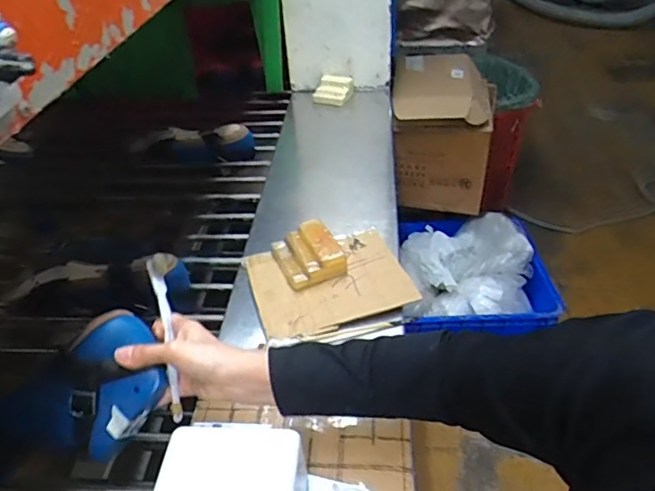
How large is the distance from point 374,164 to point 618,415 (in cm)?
85.1

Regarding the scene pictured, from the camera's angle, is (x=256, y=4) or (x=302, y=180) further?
(x=256, y=4)

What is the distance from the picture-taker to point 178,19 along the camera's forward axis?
1.243m

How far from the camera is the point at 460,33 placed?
239.3 centimetres

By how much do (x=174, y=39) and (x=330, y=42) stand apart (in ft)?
1.244

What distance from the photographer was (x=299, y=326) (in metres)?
0.675

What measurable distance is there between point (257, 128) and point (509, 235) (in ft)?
2.593

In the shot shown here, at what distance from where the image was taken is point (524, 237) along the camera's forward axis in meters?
1.513

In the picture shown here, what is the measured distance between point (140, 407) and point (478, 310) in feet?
3.451

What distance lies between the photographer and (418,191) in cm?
153.9

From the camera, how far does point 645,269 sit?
1984mm

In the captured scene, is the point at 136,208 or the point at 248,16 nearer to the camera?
the point at 136,208

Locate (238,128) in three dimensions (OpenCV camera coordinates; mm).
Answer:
(-190, -249, 1123)

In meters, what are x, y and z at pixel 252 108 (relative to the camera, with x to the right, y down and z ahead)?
(-0.200, -0.368, 1.411)

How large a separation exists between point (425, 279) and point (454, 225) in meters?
0.256

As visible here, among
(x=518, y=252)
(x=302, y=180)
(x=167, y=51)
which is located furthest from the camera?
(x=518, y=252)

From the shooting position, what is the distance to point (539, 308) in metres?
1.425

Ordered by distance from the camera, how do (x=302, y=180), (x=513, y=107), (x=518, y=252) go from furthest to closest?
(x=513, y=107) → (x=518, y=252) → (x=302, y=180)

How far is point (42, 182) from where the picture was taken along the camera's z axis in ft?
3.566

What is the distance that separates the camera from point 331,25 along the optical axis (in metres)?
1.230

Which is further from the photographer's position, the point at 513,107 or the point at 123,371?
the point at 513,107

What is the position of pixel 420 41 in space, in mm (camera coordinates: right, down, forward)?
(420, -919, 2370)

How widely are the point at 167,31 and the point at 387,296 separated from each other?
0.925 metres
